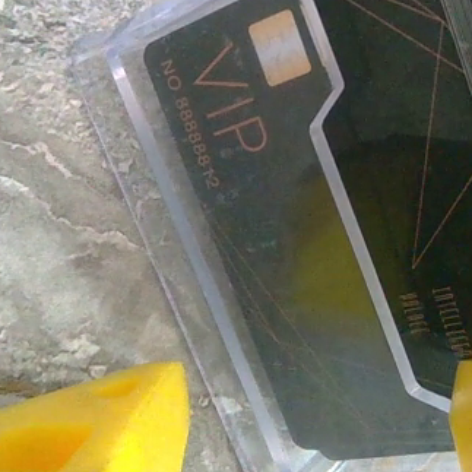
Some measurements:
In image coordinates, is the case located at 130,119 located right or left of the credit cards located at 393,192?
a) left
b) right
a

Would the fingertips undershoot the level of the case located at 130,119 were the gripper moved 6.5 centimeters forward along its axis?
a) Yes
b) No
b

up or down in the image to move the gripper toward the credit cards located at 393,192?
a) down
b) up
b

